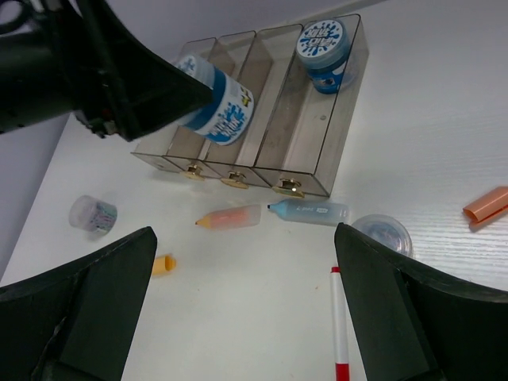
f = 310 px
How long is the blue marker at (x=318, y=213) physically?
3.9in
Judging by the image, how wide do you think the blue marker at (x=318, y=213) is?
1.0in
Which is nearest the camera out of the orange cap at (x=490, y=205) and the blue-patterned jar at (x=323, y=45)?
The orange cap
